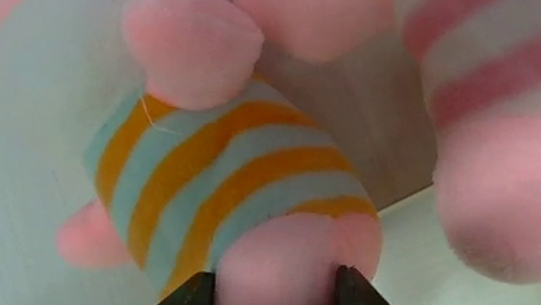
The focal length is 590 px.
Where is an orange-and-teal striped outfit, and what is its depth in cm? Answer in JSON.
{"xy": [222, 178], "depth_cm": 14.6}
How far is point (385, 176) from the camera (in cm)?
19.6
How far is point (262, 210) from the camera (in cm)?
13.9
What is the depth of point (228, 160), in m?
0.146
